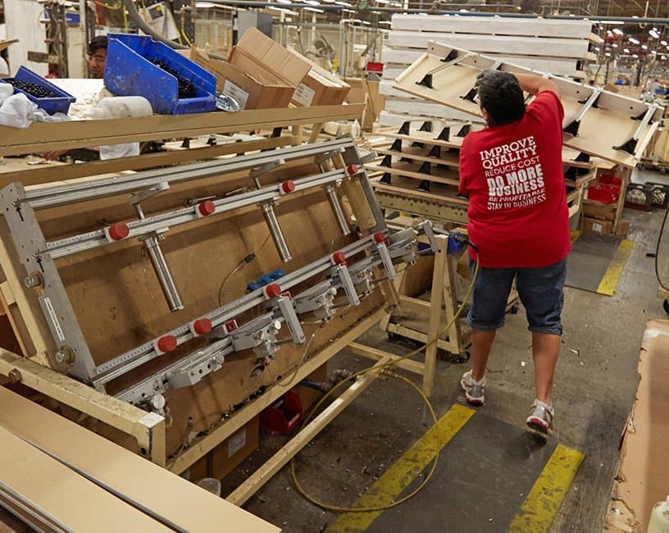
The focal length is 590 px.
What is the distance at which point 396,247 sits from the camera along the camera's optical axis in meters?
2.88

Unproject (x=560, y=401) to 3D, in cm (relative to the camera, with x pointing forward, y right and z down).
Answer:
(344, 132, 79)

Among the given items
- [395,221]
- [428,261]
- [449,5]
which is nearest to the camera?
[395,221]

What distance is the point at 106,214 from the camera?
2002 millimetres

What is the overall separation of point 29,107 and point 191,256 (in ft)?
2.61

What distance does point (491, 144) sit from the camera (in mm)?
2740

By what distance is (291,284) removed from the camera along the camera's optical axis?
233 cm

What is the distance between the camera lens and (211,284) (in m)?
2.27

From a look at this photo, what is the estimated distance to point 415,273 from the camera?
4152 millimetres

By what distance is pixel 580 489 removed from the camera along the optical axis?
272cm

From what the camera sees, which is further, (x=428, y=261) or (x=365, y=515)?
(x=428, y=261)

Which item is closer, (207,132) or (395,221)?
(207,132)

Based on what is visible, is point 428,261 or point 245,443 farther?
point 428,261

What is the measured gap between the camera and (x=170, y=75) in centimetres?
200

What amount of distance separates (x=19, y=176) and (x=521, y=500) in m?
2.43

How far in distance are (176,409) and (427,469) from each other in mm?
1344

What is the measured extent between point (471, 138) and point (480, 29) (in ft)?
6.58

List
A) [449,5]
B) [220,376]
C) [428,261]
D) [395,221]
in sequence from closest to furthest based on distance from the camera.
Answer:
[220,376], [395,221], [428,261], [449,5]

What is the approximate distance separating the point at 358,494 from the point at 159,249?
55.7 inches

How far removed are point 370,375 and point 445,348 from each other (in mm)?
907

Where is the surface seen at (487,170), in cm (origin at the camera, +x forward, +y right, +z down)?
(278, 72, -45)

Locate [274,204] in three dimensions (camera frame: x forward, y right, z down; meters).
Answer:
(2.49, -0.25, -0.26)

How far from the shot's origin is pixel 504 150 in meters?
2.72
